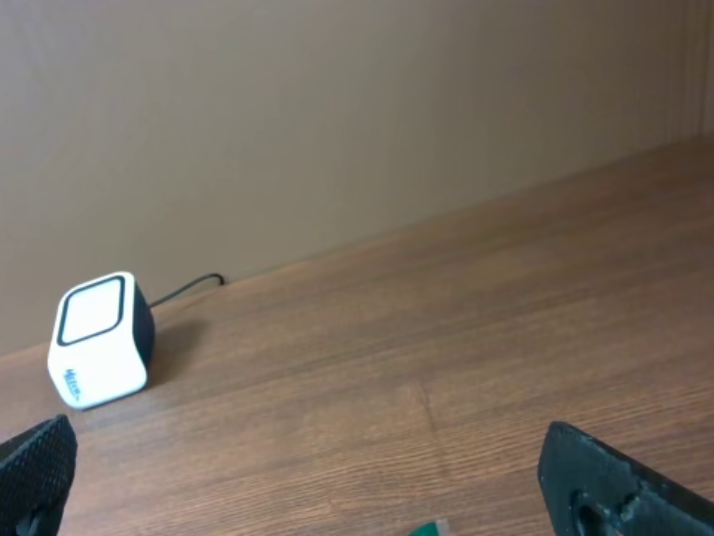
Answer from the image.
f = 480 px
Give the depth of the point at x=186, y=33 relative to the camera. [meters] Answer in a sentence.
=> From where the picture was taken, the point at x=186, y=33 is about 0.495 m away.
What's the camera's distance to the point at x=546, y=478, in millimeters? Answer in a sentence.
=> The range from the camera to the point at x=546, y=478 is 97 mm.
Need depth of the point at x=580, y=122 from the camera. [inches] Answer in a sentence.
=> The point at x=580, y=122 sits 24.0 in from the camera.
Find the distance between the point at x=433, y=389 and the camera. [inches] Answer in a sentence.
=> Along the camera's viewing axis, the point at x=433, y=389 is 14.4 in out.
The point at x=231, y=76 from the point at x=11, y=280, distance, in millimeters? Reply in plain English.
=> Straight-line distance, the point at x=231, y=76 to the point at x=11, y=280: 390 mm.
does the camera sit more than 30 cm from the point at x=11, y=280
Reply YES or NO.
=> YES
